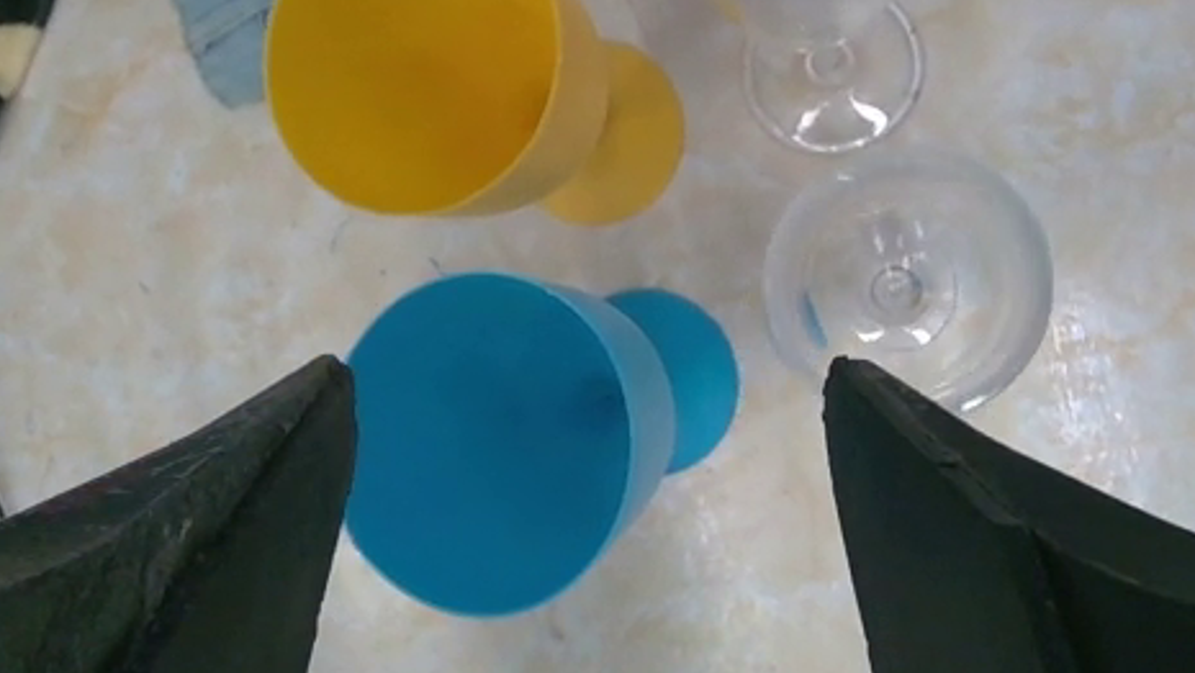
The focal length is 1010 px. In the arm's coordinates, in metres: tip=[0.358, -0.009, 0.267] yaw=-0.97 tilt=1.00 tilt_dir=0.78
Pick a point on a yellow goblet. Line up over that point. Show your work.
Yellow goblet: at (430, 52)
Spot straight below the gripper: (776, 356)
Error right in the picture ~ -0.095 m
Error up in the picture ~ 0.095 m
Picture right, in the arm's axes = (cos(yaw), sin(yaw)) = (cos(-0.97), sin(-0.97)) = (0.565, -0.825)
Picture up, in the arm's axes = (-sin(yaw), cos(yaw)) = (0.825, 0.565)
Move = error right * picture right + error up * picture up = -0.095 * (0.565, -0.825) + 0.095 * (0.825, 0.565) = (0.025, 0.132) m
Goal = tip + move = (0.358, -0.009) + (0.025, 0.132) = (0.383, 0.123) m
Distance to move = sqrt(0.025**2 + 0.132**2) = 0.134 m
Already lined up (within 0.02 m)? 0.134 >= 0.02, so no
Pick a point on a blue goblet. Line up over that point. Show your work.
Blue goblet: at (504, 437)
Spot straight below the gripper: (776, 356)
Error right in the picture ~ -0.074 m
Error up in the picture ~ -0.025 m
Picture right, in the arm's axes = (cos(yaw), sin(yaw)) = (cos(-0.97), sin(-0.97)) = (0.565, -0.825)
Picture up, in the arm's axes = (-sin(yaw), cos(yaw)) = (0.825, 0.565)
Move = error right * picture right + error up * picture up = -0.074 * (0.565, -0.825) + (-0.025) * (0.825, 0.565) = (-0.062, 0.047) m
Goal = tip + move = (0.358, -0.009) + (-0.062, 0.047) = (0.296, 0.038) m
Distance to move = sqrt((-0.062)**2 + 0.047**2) = 0.078 m
Already lined up (within 0.02 m)? 0.078 >= 0.02, so no
